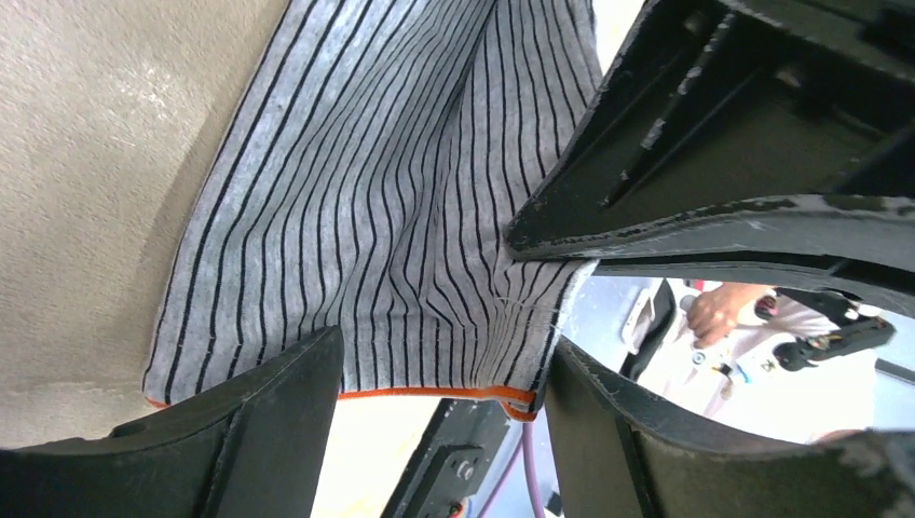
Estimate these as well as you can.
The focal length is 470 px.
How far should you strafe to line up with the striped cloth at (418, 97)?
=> left by 9 millimetres
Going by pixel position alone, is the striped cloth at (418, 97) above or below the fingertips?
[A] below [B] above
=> [B]
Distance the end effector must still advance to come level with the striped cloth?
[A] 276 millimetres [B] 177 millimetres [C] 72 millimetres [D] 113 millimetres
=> [C]
